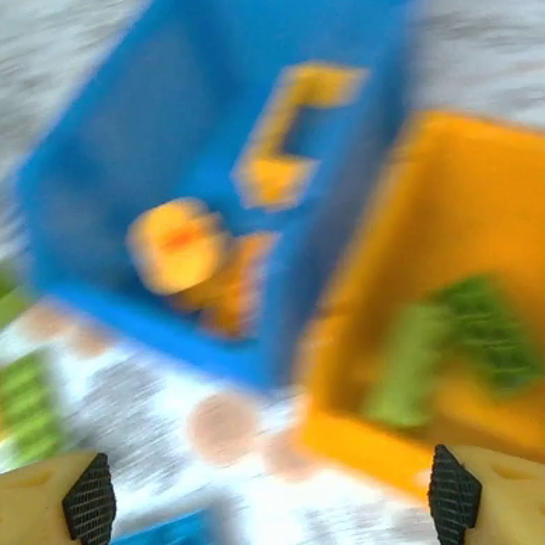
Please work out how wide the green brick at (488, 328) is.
3.2 centimetres
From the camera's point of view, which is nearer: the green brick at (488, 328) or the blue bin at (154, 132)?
The green brick
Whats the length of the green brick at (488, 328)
6.2 centimetres
